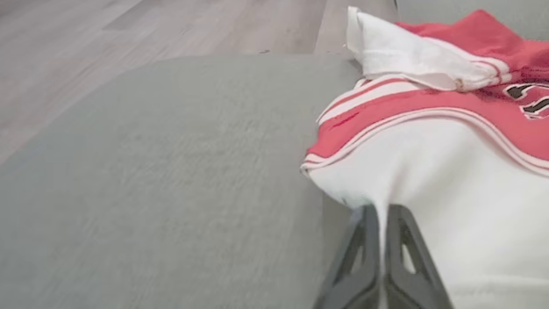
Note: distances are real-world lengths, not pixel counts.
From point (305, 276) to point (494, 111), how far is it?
13.8 cm

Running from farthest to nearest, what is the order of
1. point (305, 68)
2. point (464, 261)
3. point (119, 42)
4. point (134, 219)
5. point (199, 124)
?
1. point (119, 42)
2. point (305, 68)
3. point (199, 124)
4. point (134, 219)
5. point (464, 261)

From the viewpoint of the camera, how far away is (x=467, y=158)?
0.496ft

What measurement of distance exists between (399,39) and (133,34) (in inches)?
55.79

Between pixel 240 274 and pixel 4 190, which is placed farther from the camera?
pixel 4 190

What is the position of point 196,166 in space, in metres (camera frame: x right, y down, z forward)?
(-0.042, 0.007, 0.260)

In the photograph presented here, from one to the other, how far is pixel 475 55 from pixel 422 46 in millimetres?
38

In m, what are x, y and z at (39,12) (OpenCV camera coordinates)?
(-0.831, -0.510, 1.820)

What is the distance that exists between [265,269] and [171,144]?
126 millimetres

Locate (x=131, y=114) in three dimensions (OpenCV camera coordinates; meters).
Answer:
(-0.094, -0.026, 0.326)

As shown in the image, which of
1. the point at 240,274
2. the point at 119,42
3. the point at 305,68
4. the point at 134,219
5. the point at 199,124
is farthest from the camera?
the point at 119,42

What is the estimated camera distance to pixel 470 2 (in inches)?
23.37

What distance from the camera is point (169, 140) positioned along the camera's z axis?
0.289 metres

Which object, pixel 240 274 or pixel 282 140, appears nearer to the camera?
pixel 240 274

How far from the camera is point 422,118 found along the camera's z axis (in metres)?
0.172

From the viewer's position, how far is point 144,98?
34.5cm

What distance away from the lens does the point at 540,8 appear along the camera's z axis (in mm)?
520

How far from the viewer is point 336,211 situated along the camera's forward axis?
20.5 centimetres

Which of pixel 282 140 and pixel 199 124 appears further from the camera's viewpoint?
pixel 199 124

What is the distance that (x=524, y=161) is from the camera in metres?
0.153

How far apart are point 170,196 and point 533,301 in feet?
0.600

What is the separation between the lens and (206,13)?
171.1 centimetres

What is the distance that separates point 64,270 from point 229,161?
94mm
